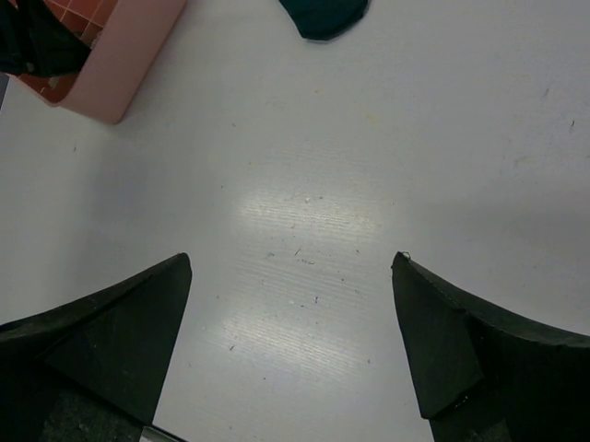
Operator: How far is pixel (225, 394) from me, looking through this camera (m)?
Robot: 0.381
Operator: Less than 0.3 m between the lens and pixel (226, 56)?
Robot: No.
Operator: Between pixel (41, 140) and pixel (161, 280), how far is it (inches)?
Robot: 23.6
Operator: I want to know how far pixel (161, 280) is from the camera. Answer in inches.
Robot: 4.8
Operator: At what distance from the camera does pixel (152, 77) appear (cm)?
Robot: 49.7
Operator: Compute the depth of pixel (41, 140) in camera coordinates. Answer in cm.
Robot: 57.1
